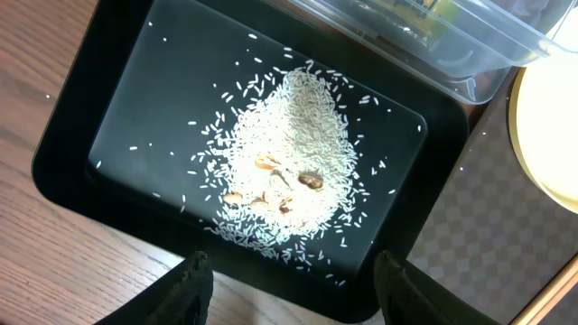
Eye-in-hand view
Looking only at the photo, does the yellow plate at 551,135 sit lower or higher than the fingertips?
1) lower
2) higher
2) higher
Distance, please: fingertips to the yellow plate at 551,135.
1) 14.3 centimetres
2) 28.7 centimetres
2) 28.7 centimetres
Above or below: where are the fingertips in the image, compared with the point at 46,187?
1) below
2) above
1) below
